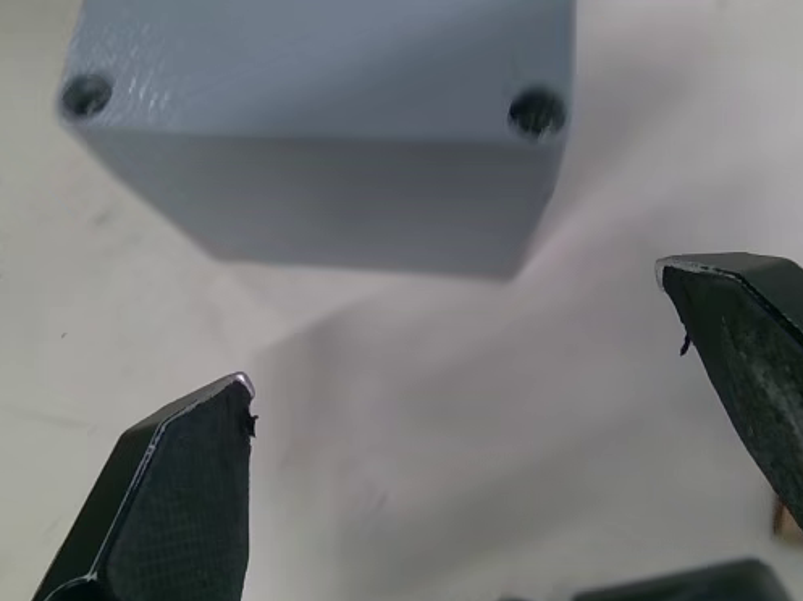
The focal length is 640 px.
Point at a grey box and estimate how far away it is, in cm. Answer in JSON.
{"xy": [325, 89], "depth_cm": 8.0}
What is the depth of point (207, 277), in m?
0.13
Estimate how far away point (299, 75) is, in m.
0.08
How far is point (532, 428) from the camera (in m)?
0.12
